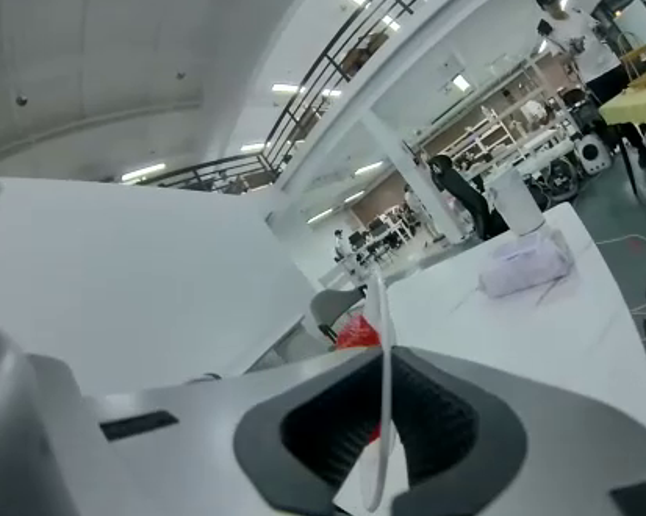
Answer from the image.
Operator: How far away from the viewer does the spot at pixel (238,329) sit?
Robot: 1.86 m or so.
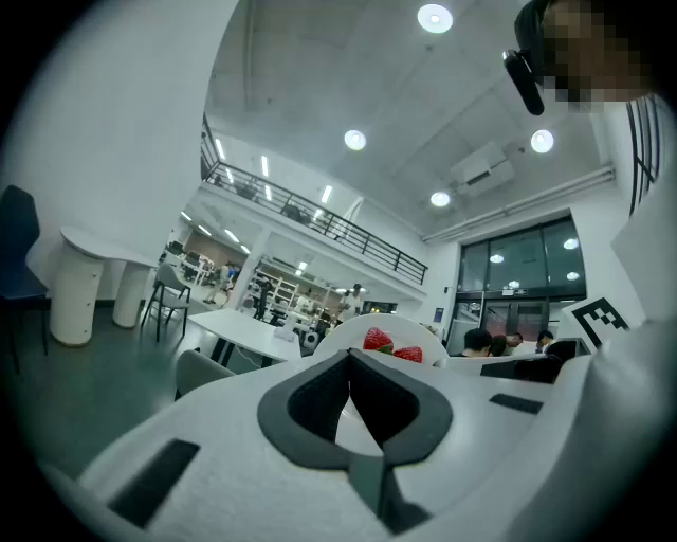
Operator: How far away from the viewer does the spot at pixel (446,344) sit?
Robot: 3.88 m or so.
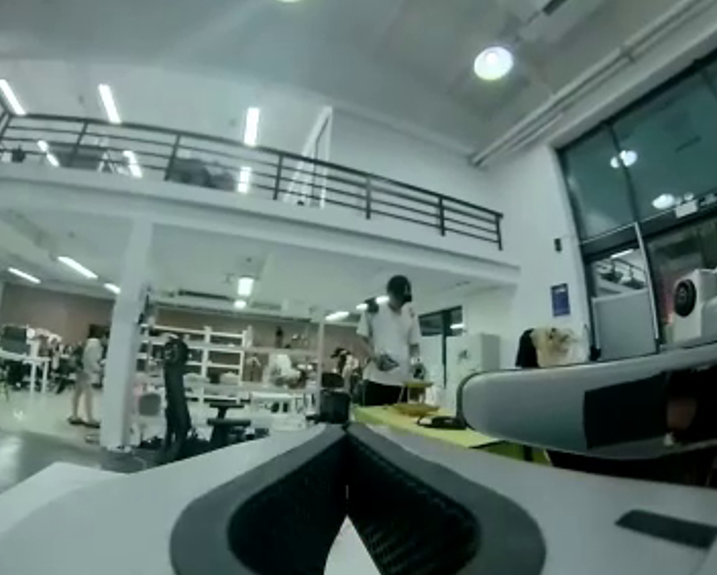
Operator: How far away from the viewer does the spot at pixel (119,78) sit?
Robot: 3.67 m or so.
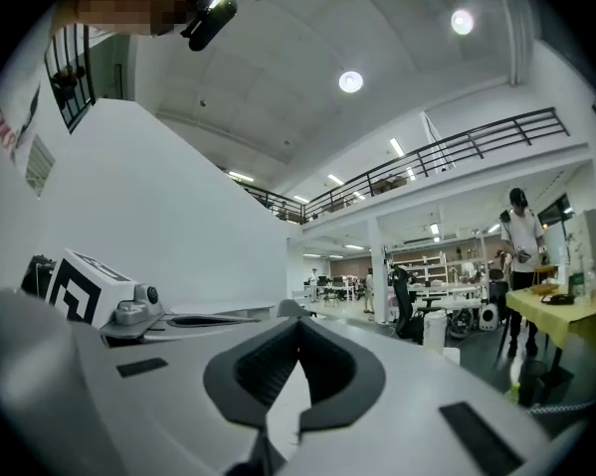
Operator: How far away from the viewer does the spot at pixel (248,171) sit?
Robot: 6.46 m or so.
